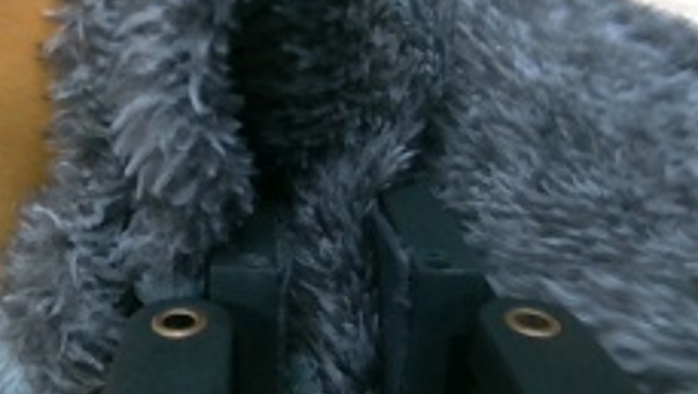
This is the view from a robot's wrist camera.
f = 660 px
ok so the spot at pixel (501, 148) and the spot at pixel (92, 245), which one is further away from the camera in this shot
the spot at pixel (501, 148)

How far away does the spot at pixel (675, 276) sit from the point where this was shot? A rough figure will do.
about 4 in

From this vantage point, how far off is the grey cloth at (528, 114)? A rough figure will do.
about 4 in

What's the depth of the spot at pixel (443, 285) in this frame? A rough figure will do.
about 3 in

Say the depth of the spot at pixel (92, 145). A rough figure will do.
about 3 in

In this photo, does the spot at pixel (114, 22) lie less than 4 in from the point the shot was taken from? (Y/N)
Y

